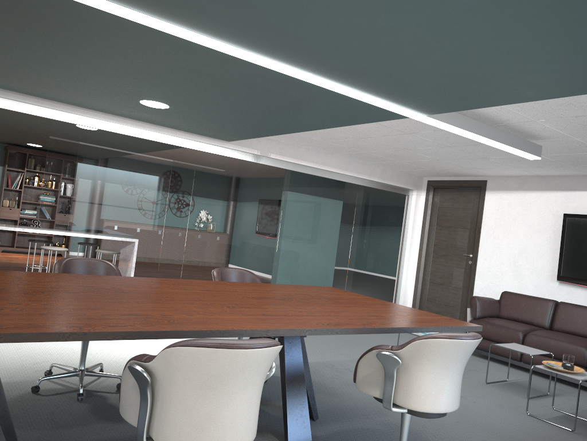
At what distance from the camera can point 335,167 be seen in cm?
692

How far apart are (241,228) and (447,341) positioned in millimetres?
4280

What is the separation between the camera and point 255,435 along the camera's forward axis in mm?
1711

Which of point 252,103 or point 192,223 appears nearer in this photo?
point 252,103

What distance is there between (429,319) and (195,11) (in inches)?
80.3

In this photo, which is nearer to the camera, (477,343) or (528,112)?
(477,343)

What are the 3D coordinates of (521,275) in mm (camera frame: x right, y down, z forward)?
(2929, 711, 6533)

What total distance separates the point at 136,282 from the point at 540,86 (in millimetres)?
2452

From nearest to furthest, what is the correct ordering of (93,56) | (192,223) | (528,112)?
(93,56) → (528,112) → (192,223)

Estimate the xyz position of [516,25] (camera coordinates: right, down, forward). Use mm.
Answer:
(883, -772, 2016)

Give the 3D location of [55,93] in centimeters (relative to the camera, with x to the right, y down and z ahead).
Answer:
(-208, -111, 445)

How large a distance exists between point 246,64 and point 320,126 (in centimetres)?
153

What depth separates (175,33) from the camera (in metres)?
2.55

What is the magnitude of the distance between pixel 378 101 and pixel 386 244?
463cm

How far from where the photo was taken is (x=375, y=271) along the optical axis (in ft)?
25.0

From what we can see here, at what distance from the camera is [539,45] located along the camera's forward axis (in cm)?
218

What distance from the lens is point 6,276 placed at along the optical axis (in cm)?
252

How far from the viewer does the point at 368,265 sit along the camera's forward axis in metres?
7.54

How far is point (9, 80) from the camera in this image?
4161 millimetres

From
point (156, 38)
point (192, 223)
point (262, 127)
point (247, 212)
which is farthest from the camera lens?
point (247, 212)

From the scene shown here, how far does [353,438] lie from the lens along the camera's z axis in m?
2.86

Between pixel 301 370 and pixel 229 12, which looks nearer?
pixel 229 12

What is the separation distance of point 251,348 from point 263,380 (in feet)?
0.72
